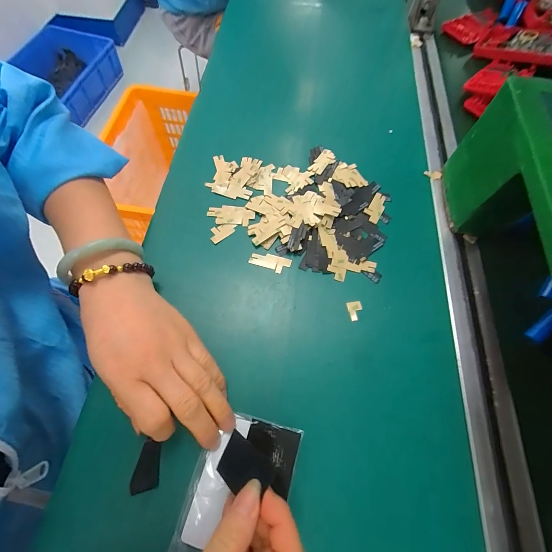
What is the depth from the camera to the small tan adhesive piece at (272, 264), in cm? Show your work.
Edges: (250, 256), (290, 266)
Actual size parallel to the image plane ≈ 4.1 cm
Size in pixels = √((290 − 250)² + (266 − 256)²) = 41 px
Focal length ≈ 290 px
Depth = focal length × actual size ÷ size in pixels = 290 × 4.1 ÷ 41 = 29.0 cm
